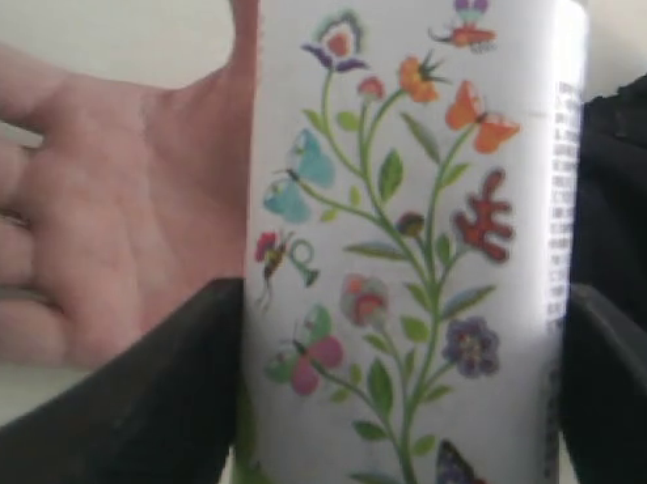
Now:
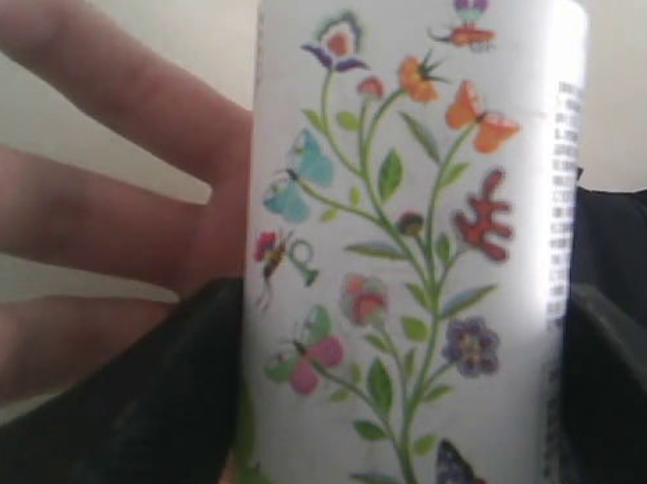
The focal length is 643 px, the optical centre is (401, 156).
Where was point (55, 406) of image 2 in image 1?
on the gripper
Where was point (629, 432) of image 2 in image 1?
on the gripper
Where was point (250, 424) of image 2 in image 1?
on the gripper
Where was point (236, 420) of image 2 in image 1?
on the gripper
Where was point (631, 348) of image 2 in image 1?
on the gripper
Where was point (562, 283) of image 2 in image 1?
on the gripper
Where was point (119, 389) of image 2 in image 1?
on the gripper
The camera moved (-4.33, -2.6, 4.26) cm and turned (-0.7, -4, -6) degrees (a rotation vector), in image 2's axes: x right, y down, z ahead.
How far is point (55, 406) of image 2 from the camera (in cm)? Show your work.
Match in image 1: it moves with the camera, so can't triangulate
Estimated depth ≈ 7.5 cm
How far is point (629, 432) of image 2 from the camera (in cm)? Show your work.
Match in image 1: it moves with the camera, so can't triangulate
Estimated depth ≈ 8.7 cm
